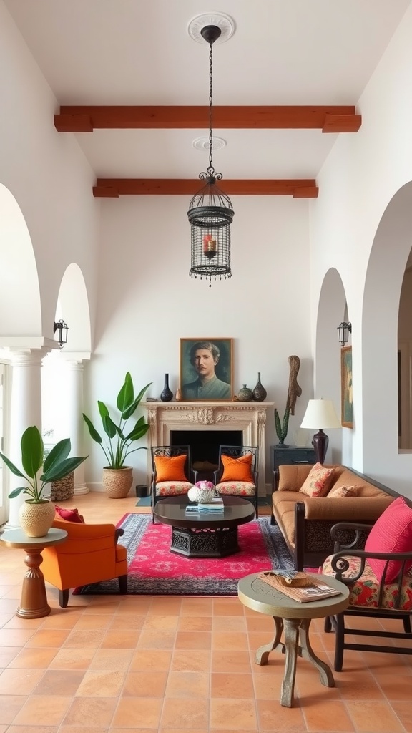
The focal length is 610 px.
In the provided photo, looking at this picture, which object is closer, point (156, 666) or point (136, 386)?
point (156, 666)

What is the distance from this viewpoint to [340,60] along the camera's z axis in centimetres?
564

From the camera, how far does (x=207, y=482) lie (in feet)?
21.4

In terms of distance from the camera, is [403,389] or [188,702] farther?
[403,389]

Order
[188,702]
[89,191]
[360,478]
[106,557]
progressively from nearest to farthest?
[188,702] → [106,557] → [360,478] → [89,191]

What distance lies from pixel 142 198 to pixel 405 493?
603 cm

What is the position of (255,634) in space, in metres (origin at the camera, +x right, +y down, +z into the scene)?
(0.35, 1.87, 4.25)

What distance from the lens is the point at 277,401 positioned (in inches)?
375

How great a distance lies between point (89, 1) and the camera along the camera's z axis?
4.80m

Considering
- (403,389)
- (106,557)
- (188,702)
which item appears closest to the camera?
(188,702)

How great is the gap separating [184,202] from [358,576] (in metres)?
7.15

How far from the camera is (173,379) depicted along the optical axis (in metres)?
9.56

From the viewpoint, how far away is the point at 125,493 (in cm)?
916

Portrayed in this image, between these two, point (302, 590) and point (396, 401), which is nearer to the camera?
point (302, 590)

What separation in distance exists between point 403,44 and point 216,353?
211 inches

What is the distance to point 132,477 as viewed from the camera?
936 centimetres

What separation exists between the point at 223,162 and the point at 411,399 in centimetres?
511

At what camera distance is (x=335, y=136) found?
24.6 feet

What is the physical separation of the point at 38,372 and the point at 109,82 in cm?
304

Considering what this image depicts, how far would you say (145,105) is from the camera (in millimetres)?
6480

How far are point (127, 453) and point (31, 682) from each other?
19.3ft

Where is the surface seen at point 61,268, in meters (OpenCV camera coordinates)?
(-1.67, -1.14, 7.04)

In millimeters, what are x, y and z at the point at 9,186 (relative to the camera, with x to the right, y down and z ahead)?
(-1648, -1510, 5121)
